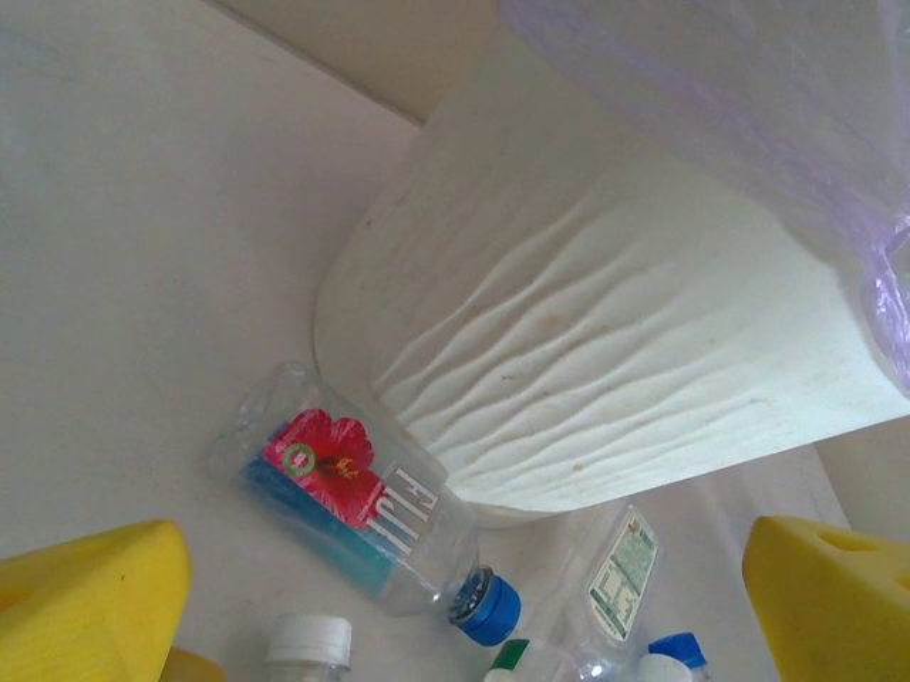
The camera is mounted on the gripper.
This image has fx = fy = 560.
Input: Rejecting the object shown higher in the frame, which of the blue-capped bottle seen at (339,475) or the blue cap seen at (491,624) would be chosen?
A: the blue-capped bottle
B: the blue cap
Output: B
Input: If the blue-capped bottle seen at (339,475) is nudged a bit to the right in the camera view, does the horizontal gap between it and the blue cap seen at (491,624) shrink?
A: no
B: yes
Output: B
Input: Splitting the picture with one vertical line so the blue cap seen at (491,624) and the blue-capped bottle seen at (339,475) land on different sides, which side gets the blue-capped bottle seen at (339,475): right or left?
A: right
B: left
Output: B
